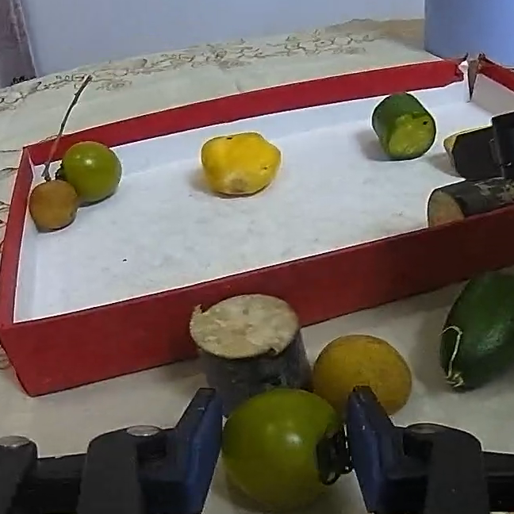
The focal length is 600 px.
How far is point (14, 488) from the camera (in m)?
0.078
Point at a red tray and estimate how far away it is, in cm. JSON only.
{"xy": [66, 350], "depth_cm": 19.9}
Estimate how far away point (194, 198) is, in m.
0.323
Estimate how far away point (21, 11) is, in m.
1.212
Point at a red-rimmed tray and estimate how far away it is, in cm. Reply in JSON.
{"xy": [79, 315], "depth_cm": 19.3}
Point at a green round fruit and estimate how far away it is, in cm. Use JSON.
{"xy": [273, 433], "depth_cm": 14.8}
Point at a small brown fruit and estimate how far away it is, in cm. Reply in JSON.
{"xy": [52, 201], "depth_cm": 29.8}
